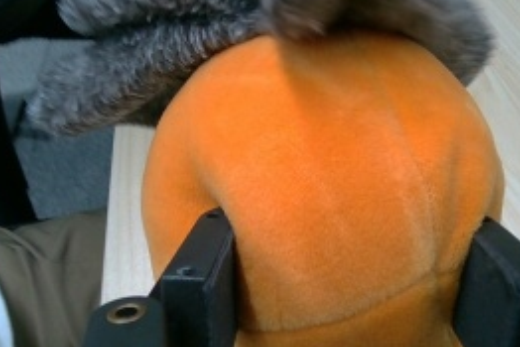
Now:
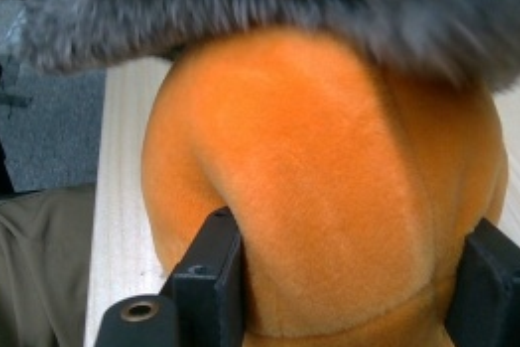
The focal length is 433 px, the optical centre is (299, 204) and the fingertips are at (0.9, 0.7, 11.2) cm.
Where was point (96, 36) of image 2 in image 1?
[95, 90]
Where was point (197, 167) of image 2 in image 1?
[192, 174]
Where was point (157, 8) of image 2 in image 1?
[139, 56]
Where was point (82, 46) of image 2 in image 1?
[85, 101]
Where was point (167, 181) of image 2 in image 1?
[164, 195]
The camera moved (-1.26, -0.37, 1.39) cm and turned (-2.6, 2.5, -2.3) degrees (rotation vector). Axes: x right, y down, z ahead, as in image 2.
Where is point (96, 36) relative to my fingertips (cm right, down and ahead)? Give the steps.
Match in image 1: (95, 90)
Lens distortion: small
With the camera's turn undone = (95, 90) rotated by (2.6, -2.5, 2.3) degrees = (74, 57)
Shift in x = 74 − 96 = -22 px
Pixels from centre = 74 − 299 = -225 px
Depth = (focal length × move right − pixels from centre × move ahead) ÷ shift = (433 × (-1.26) − (-225) × 1.39) ÷ (-22) = (-545.58 − (-312.75)) ÷ (-22) = -232.83 ÷ (-22) = 10.6 cm
Right of the camera = (x − centre x) × depth ÷ focal length = (96 − 299) × 10.6 ÷ 433 = -5.0 cm
Down from the camera = (y − centre y) × depth ÷ focal length = (36 − 204) × 10.6 ÷ 433 = -4.1 cm
From the fingertips = (right, down, depth) − fingertips = (-5.0, -4.1, 10.6) − (0.9, 0.7, 11.2) = (-5.9, -4.8, -0.6) cm
Between the fingers? no
